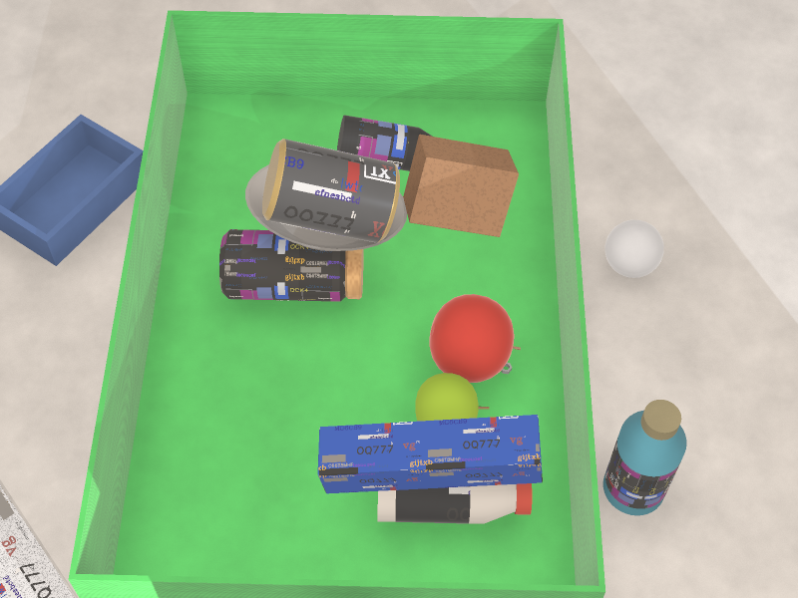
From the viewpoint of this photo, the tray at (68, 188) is 1.265 m away.
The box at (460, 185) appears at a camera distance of 1.124 m.
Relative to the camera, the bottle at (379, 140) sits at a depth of 1.191 m.
